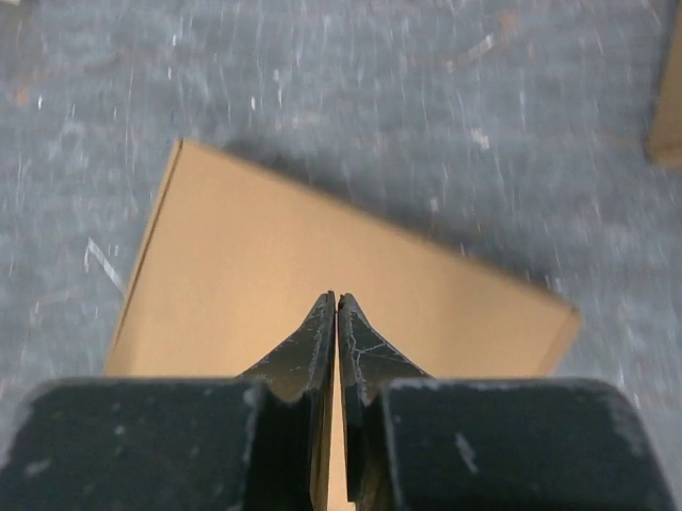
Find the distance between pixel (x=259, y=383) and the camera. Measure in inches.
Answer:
1.4 in
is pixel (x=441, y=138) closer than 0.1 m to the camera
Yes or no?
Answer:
no
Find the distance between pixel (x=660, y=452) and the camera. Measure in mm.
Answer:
285 mm
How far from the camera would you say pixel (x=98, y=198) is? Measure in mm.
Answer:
345 mm
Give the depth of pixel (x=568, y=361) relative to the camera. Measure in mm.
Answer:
289 mm
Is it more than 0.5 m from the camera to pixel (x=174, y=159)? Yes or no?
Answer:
no
